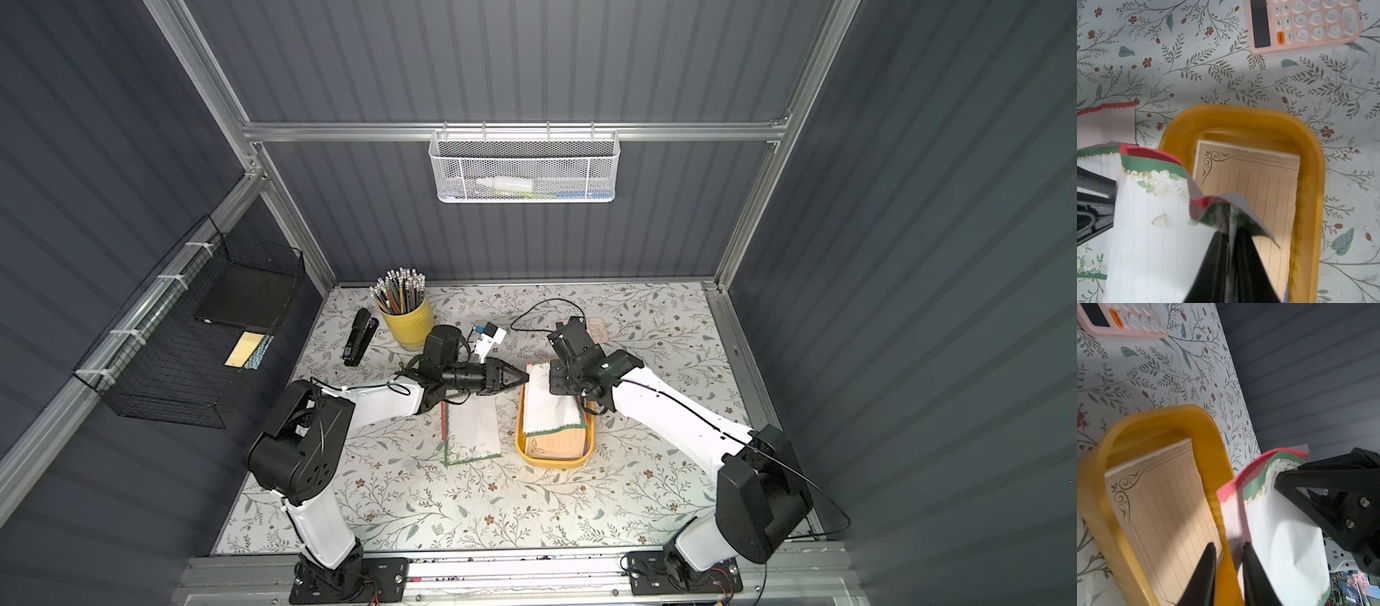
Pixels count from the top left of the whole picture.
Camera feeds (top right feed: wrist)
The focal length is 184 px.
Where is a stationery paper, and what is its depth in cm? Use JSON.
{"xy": [1149, 216], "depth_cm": 11.2}
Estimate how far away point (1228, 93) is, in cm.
26.2
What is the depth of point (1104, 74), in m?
0.304
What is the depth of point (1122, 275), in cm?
11.2
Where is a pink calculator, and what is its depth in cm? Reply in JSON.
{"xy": [1303, 12], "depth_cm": 24.4}
